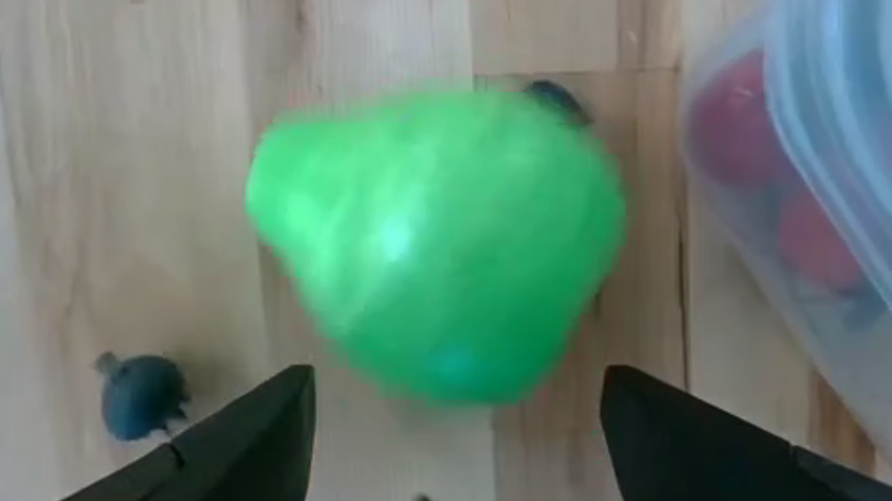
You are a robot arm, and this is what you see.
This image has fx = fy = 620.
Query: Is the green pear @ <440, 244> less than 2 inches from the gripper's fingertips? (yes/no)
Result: Yes.
